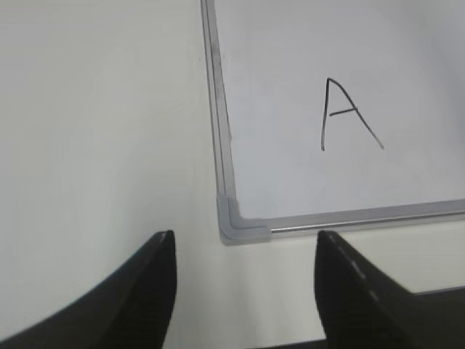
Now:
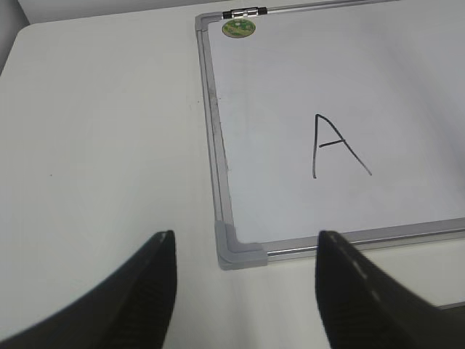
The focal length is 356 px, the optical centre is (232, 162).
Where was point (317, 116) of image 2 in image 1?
[329, 81]
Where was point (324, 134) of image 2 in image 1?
[335, 102]
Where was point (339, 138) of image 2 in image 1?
[351, 106]
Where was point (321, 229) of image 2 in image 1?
[327, 206]
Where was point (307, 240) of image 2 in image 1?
[312, 217]
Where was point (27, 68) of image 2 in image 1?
[11, 15]
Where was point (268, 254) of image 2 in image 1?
[272, 231]
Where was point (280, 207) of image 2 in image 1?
[285, 181]
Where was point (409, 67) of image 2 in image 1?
[431, 26]
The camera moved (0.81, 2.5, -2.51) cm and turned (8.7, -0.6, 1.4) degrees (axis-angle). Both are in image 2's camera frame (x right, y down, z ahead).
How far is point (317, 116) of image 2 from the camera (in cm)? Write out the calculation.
Same point in image 1: (329, 81)
Lens distortion: small
Without the rotation = (329, 81) rotated by (-8.7, 0.6, -1.4) degrees = (329, 134)
Parallax in y = 134 − 116 = 18 px
Pixels from centre = 134 − 162 = -28 px
Depth = (focal length × move down − pixels from centre × move ahead) ÷ parallax = (356 × 2.5 − (-28) × (-2.51)) ÷ 18 = (890 − 70.28) ÷ 18 = 819.72 ÷ 18 = 45.5 cm
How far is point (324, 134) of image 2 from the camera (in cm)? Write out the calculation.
Same point in image 1: (335, 102)
Lens distortion: small
Without the rotation = (335, 102) rotated by (-8.7, 0.6, -1.4) degrees = (337, 154)
Parallax in y = 154 − 134 = 20 px
Pixels from centre = 154 − 162 = -8 px
Depth = (focal length × move down − pixels from centre × move ahead) ÷ parallax = (356 × 2.5 − (-8) × (-2.51)) ÷ 20 = (890 − 20.08) ÷ 20 = 869.92 ÷ 20 = 43.5 cm
